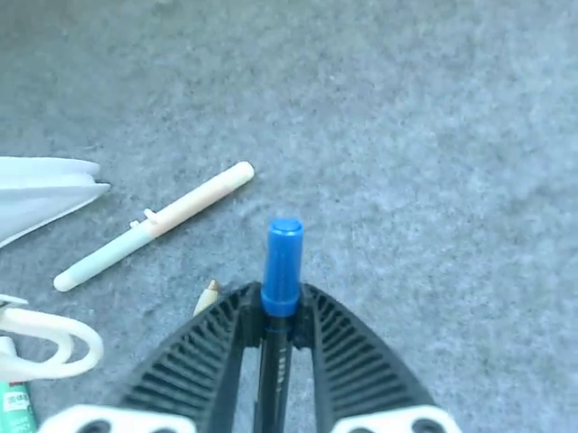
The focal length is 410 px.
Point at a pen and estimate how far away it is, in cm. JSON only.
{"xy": [157, 223], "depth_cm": 24.0}
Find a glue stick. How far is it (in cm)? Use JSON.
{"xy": [13, 410], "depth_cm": 22.5}
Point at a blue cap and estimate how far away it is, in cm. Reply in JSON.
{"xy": [280, 290], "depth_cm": 11.6}
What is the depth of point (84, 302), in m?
0.25
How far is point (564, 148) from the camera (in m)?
0.19
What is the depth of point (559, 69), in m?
0.21
